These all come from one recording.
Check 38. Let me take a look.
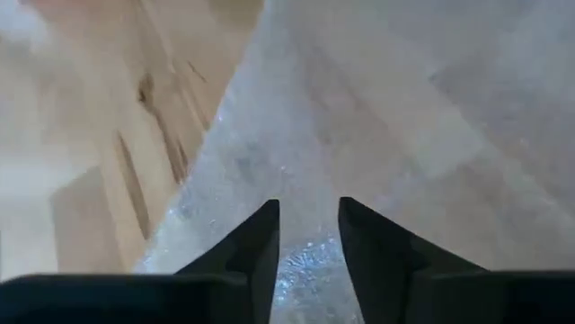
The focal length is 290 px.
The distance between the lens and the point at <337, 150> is 17.6 cm.
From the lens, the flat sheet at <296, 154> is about 18.2 cm away.
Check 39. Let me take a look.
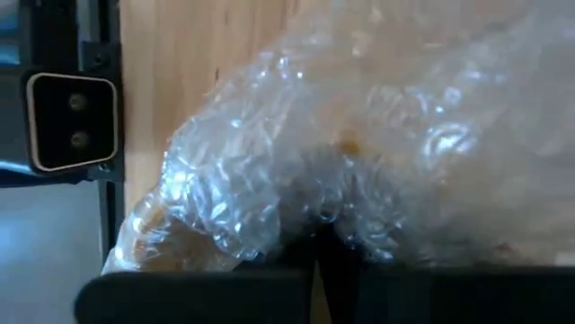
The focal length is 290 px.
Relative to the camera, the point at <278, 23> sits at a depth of 12.7 cm.
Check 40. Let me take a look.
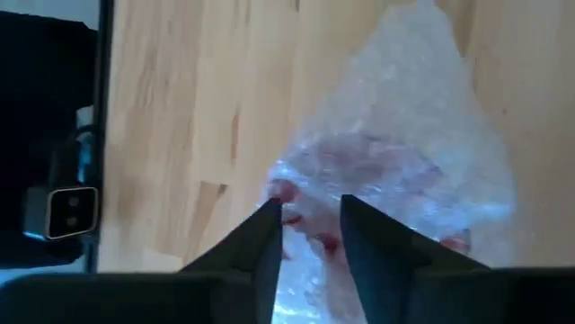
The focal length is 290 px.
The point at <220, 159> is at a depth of 26.2 cm.
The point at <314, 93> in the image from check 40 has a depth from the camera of 23.9 cm.
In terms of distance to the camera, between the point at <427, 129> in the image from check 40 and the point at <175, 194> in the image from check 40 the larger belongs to the point at <175, 194> in the image from check 40.
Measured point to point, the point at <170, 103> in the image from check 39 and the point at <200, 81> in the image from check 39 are 2.0 cm apart.
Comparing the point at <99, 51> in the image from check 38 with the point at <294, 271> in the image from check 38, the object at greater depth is the point at <99, 51> in the image from check 38.
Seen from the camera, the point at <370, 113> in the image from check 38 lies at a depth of 18.0 cm.
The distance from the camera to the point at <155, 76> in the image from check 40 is 27.9 cm.
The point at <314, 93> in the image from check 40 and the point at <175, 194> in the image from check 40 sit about 15.8 cm from each other.
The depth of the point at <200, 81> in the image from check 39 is 14.2 cm.
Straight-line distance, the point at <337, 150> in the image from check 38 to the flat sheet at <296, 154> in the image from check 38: 2.5 cm.
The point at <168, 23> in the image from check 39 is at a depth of 13.8 cm.
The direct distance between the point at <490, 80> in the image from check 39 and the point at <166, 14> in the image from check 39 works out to 14.0 cm.
